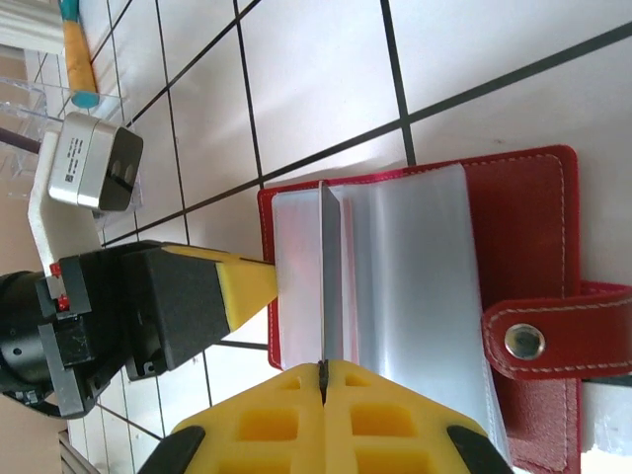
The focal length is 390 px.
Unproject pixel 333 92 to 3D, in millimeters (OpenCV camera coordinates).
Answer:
(8, -71, 187)

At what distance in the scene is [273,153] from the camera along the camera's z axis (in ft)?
0.727

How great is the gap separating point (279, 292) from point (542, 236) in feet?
0.436

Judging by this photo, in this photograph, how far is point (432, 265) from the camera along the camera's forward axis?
144 millimetres

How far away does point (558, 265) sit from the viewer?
122 mm

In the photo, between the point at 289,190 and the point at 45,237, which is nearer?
the point at 45,237

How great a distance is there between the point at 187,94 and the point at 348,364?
0.260m

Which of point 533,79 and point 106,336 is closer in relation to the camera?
point 533,79

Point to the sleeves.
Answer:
[323, 277]

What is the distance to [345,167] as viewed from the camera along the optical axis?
185 mm

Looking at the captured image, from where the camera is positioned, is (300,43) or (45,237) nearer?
(45,237)

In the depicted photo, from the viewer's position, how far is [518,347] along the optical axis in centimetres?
11.5

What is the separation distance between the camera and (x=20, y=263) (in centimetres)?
68.1

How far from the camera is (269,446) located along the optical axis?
58 millimetres

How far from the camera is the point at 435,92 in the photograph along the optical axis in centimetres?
15.0

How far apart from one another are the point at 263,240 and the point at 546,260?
0.149 m

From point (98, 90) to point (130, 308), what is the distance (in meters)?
0.338

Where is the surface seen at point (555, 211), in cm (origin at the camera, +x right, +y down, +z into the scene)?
(7.5, -0.9, 12.2)
